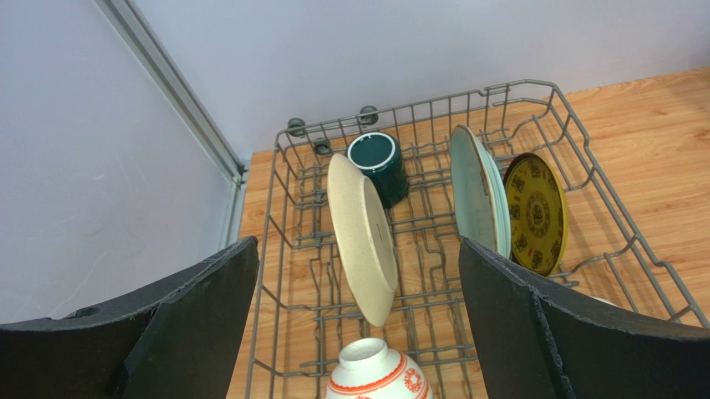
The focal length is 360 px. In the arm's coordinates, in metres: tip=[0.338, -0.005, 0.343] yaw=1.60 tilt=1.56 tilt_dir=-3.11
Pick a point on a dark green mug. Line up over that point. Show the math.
Dark green mug: at (373, 148)
Spot straight below the gripper: (413, 386)
Error right in the picture ≈ -0.028 m
Error up in the picture ≈ 0.309 m
Picture right, in the arm's axes = (cos(yaw), sin(yaw)) = (cos(1.60), sin(1.60)) = (-0.029, 1.000)
Picture up, in the arm's axes = (-sin(yaw), cos(yaw)) = (-1.000, -0.029)
Move = error right * picture right + error up * picture up = -0.028 * (-0.029, 1.000) + 0.309 * (-1.000, -0.029) = (-0.308, -0.037) m
New position = tip + move = (0.338, -0.005) + (-0.308, -0.037) = (0.030, -0.042) m
Length of the move = sqrt((-0.308)^2 + (-0.037)^2) = 0.310 m
Lined up before the move (within 0.02 m)? 0.310 >= 0.02, so no
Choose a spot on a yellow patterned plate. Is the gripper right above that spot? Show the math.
Yellow patterned plate: at (533, 187)
Spot straight below the gripper: (413, 386)
Error right in the picture ≈ 0.161 m
Error up in the picture ≈ 0.203 m
Picture right, in the arm's axes = (cos(yaw), sin(yaw)) = (cos(1.60), sin(1.60)) = (-0.029, 1.000)
Picture up, in the arm's axes = (-sin(yaw), cos(yaw)) = (-1.000, -0.029)
Move = error right * picture right + error up * picture up = 0.161 * (-0.029, 1.000) + 0.203 * (-1.000, -0.029) = (-0.208, 0.155) m
New position = tip + move = (0.338, -0.005) + (-0.208, 0.155) = (0.130, 0.150) m
Length of the move = sqrt((-0.208)^2 + 0.155^2) = 0.259 m
Lined up (within 0.02 m)? 0.259 >= 0.02, so no
